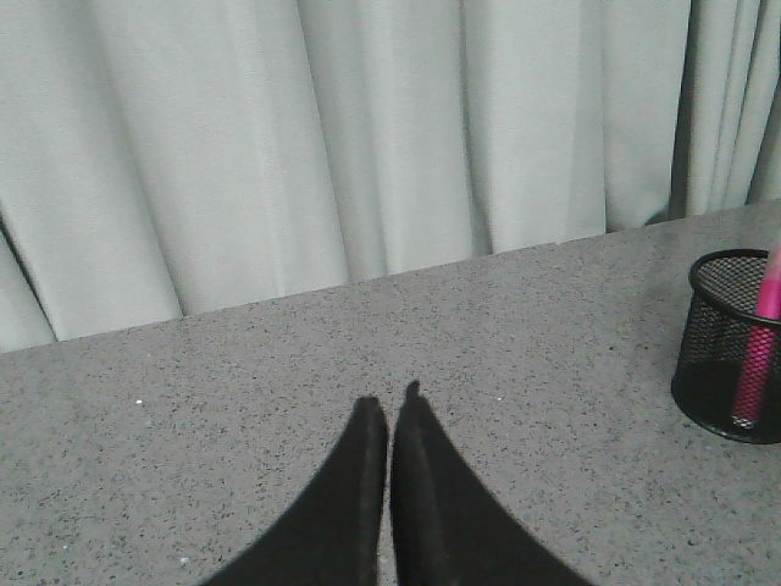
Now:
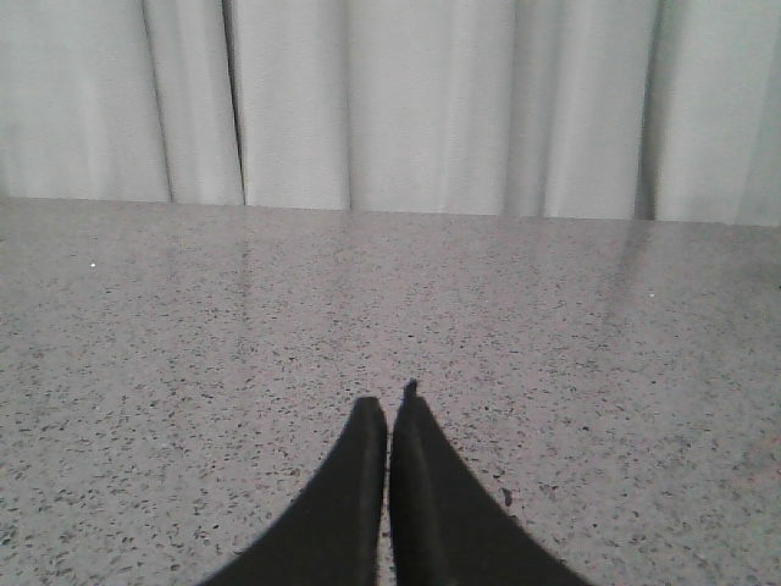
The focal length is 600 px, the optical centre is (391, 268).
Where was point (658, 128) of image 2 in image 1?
[481, 167]
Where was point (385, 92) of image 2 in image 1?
[188, 186]
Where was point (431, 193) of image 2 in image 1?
[267, 276]
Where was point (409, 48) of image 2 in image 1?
[204, 137]
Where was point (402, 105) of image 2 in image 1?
[212, 196]
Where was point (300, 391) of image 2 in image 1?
out of view
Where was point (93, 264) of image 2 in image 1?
out of view
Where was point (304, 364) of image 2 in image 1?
out of view
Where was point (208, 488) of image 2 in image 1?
out of view
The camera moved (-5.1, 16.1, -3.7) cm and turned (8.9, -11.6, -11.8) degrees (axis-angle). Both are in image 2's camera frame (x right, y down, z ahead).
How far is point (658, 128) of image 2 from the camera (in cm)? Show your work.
In image 1: (481, 167)
Lens distortion: small
Without the rotation = (481, 167) rotated by (-8.9, 11.6, 11.8) degrees = (619, 292)
Shift in y = 292 - 128 = 164 px
Pixels from centre = 292 - 268 = 24 px
Depth = (focal length * move down - pixels from centre * move ahead) / shift = (600 * 16.1 - 24 * (-3.7)) / 164 = (9660 - (-88.8)) / 164 = 9748.8 / 164 = 59.4 cm
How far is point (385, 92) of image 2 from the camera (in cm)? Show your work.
In image 1: (188, 186)
Lens distortion: small
Without the rotation = (188, 186) rotated by (-8.9, 11.6, 11.8) degrees = (328, 255)
Shift in y = 255 - 92 = 163 px
Pixels from centre = 255 - 268 = -13 px
Depth = (focal length * move down - pixels from centre * move ahead) / shift = (600 * 16.1 - (-13) * (-3.7)) / 163 = (9660 - 48.1) / 163 = 9611.9 / 163 = 59.0 cm
